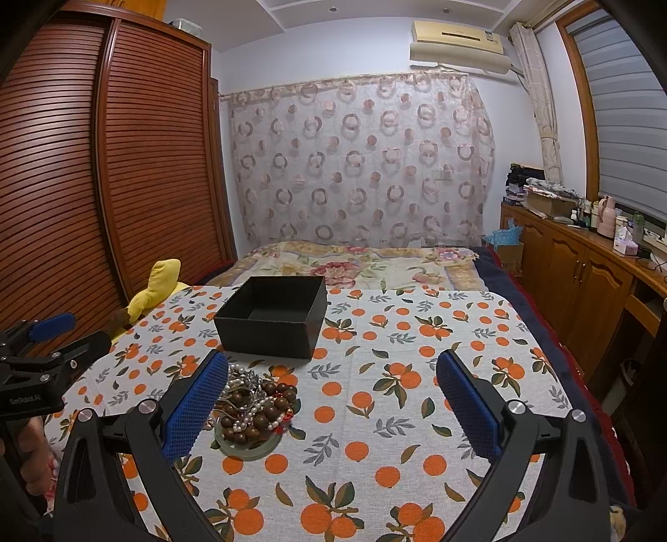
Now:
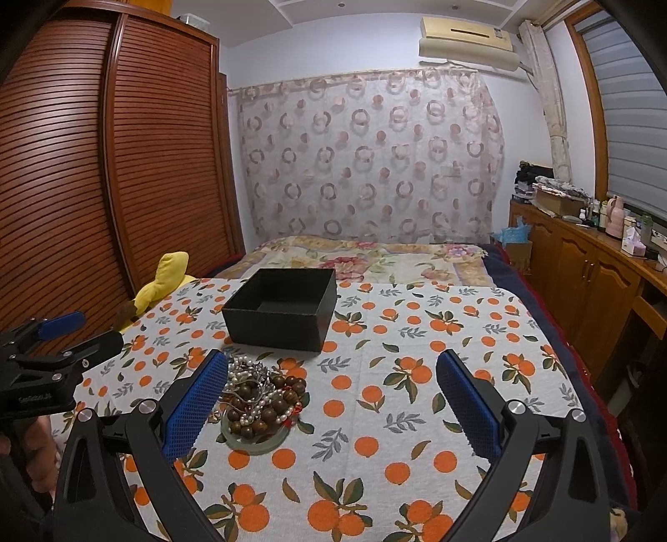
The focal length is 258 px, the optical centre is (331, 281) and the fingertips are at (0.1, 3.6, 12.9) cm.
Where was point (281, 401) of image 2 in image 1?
[273, 408]
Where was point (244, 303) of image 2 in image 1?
[236, 311]
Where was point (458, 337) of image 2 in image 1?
[447, 342]
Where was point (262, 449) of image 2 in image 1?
[255, 455]
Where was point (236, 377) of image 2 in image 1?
[228, 385]
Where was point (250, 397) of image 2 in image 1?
[242, 404]
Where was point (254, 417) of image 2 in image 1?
[246, 424]
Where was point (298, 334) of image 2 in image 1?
[289, 342]
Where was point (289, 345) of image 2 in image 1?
[279, 352]
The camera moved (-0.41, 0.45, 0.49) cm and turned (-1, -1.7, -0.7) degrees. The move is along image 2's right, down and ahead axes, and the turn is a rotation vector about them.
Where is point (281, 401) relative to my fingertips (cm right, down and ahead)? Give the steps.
In image 1: (273, 408)
Lens distortion: too large to triangulate
Depth by eye ≈ 21.2 cm
Right of the camera ≈ -4.6 cm
Down from the camera ≈ 10.8 cm
Offset = (right, down, depth) - fingertips = (-4.6, 10.8, 21.2) - (0.1, 3.6, 12.9) = (-4.7, 7.2, 8.3) cm
Between the fingers? no
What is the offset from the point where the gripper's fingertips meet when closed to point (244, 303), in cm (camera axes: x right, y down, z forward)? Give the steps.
In image 1: (236, 311)
Lens distortion: small
Without the rotation = (236, 311) rotated by (1, 1.7, 0.7) degrees = (244, 305)
Disparity in y = 305 - 303 = 2 px, too small to triangulate
Depth by eye ≈ 36.4 cm
Right of the camera ≈ -12.9 cm
Down from the camera ≈ 3.3 cm
Offset = (right, down, depth) - fingertips = (-12.9, 3.3, 36.4) - (0.1, 3.6, 12.9) = (-13.0, -0.3, 23.5) cm
Between the fingers? no
